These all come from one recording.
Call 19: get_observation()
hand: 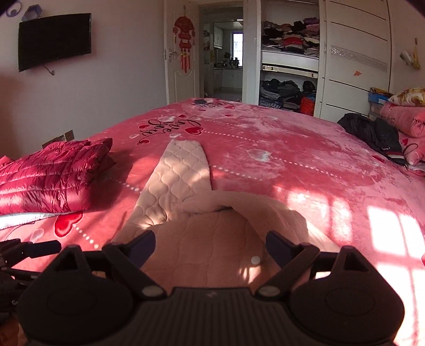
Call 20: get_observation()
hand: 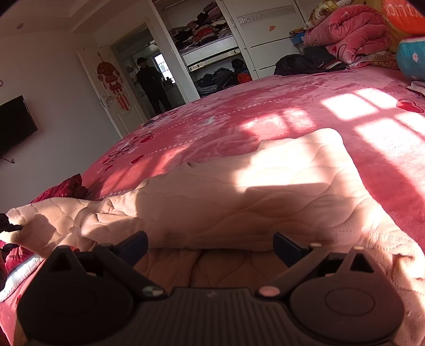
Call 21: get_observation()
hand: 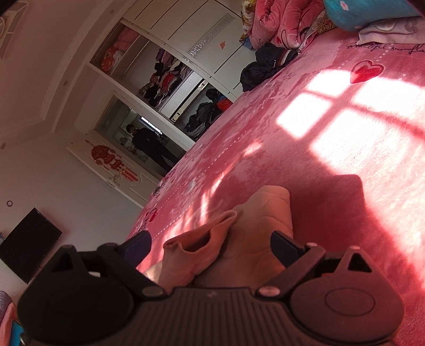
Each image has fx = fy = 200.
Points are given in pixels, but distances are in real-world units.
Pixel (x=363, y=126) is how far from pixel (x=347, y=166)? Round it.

0.07 metres

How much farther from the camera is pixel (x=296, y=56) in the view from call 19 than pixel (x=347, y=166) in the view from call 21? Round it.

1.56 metres

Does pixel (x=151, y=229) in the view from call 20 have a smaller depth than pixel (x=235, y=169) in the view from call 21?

yes

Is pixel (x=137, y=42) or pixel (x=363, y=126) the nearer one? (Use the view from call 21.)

pixel (x=363, y=126)

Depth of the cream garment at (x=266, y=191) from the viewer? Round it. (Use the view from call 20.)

0.18 metres

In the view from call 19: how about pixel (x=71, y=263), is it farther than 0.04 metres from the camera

yes

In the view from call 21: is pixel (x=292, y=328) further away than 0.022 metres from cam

yes

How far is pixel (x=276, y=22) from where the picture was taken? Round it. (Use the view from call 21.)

0.65 metres

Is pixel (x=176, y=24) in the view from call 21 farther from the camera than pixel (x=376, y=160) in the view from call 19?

yes

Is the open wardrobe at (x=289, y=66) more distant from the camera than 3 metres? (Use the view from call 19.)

no

